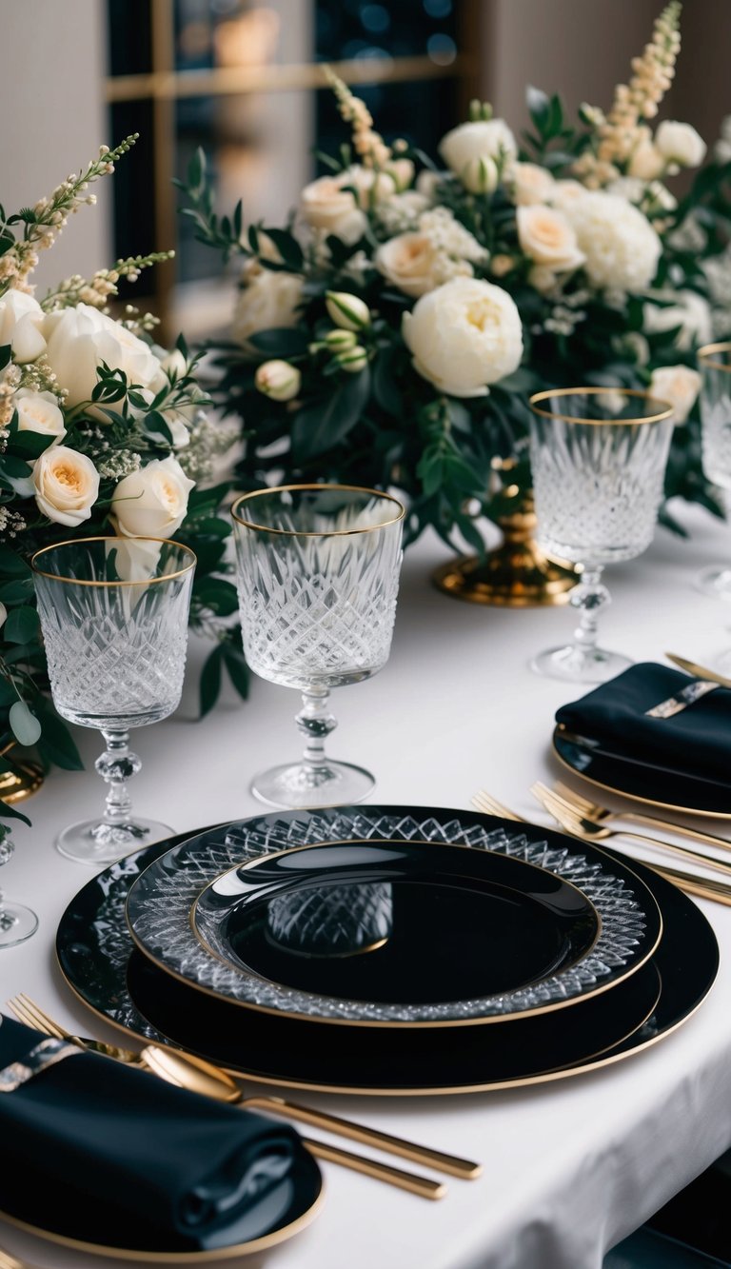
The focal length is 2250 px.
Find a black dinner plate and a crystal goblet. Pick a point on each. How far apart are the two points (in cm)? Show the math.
Black dinner plate: at (381, 1050), depth ≈ 102.4 cm
Crystal goblet: at (114, 664), depth ≈ 118.9 cm
Difference in the image plane ≈ 22.3 cm
Depth difference = 118.9 − 102.4 = 16.5 cm
Distance = √(difference in the image plane² + depth difference²) = √(22.3² + 16.5²) = 27.7 cm
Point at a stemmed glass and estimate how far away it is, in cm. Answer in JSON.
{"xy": [316, 614], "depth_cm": 125.3}
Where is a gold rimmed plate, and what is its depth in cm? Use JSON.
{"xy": [402, 913], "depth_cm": 113.3}
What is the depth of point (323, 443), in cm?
153.7
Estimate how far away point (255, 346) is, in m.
1.58
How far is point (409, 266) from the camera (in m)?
1.55
